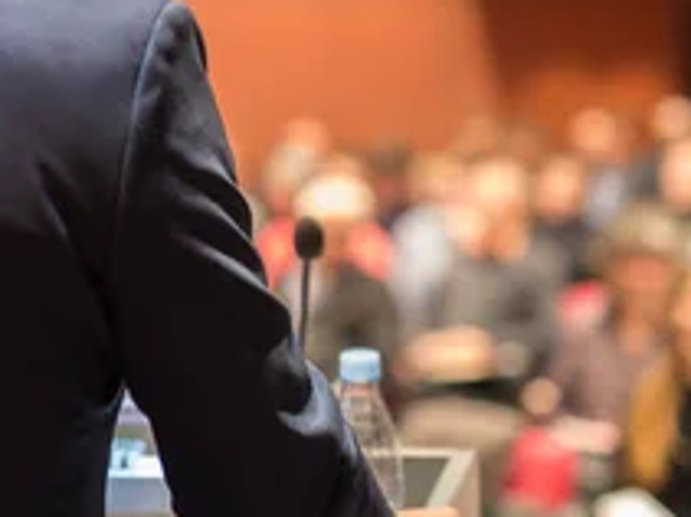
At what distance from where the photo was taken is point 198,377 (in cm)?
126

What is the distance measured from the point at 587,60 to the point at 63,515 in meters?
13.3

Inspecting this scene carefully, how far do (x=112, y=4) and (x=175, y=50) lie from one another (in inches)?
1.8

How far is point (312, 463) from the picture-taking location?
1.30 meters

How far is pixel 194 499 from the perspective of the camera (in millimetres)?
1315

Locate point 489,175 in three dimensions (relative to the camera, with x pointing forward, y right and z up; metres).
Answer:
(7.86, 0.53, 0.31)

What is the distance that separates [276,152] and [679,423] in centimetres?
634

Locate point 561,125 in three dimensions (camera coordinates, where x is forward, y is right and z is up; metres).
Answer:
(14.15, 1.42, 0.88)

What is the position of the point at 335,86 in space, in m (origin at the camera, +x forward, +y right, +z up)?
(12.45, -0.06, 1.01)

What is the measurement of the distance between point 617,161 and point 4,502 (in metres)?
9.94

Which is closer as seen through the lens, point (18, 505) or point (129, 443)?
point (18, 505)

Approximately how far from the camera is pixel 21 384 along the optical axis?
1.23m

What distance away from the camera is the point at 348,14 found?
41.3 feet

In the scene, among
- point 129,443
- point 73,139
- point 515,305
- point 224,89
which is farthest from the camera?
point 224,89

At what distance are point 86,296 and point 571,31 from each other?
13.2 metres

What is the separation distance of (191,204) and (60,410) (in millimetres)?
146

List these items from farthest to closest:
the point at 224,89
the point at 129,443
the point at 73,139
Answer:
1. the point at 224,89
2. the point at 129,443
3. the point at 73,139

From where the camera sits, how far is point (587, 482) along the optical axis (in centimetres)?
521

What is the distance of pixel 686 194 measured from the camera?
821cm

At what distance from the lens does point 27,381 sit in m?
1.23

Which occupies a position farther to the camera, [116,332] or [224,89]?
[224,89]

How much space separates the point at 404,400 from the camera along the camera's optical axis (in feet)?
20.6
